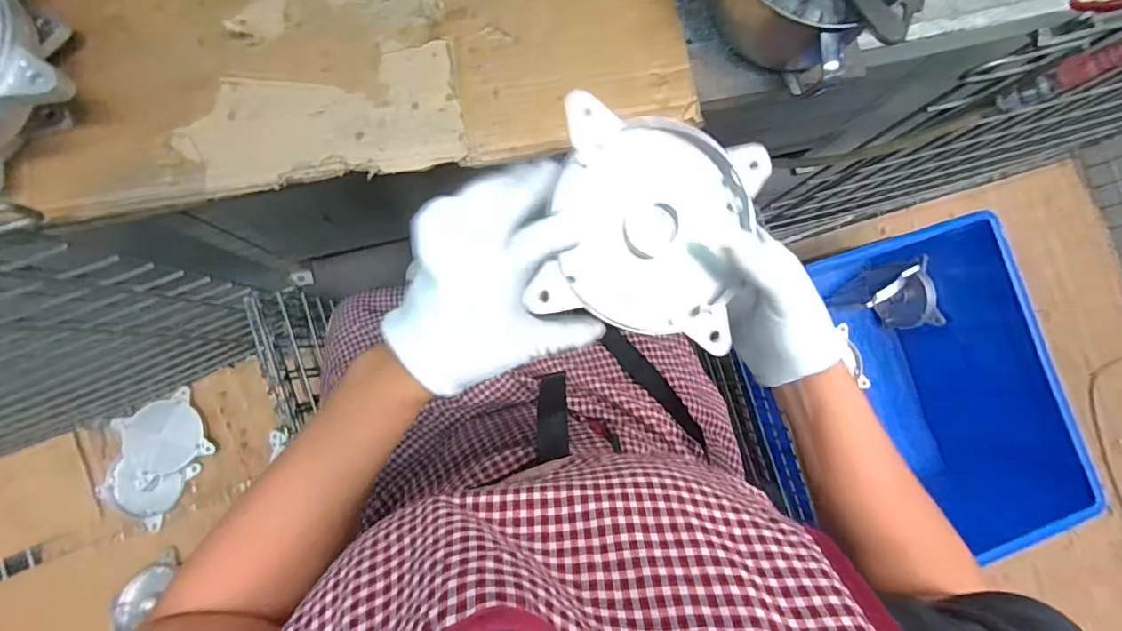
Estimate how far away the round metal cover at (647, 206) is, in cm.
35.1
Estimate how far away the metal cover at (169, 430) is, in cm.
99.4
